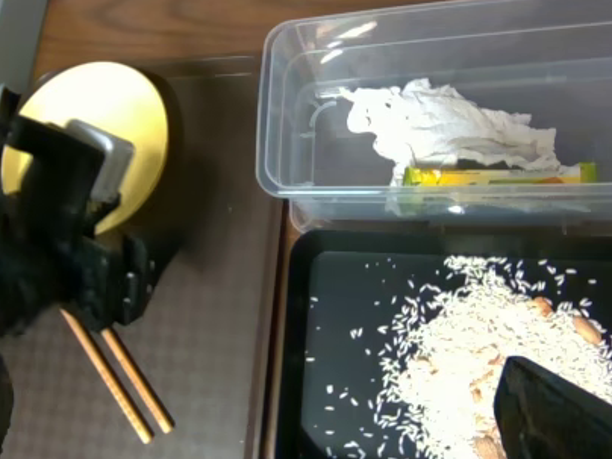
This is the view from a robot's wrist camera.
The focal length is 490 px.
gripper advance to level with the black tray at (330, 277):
26.8 cm
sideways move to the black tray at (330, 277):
right by 6.5 cm
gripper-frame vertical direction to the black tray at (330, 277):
down
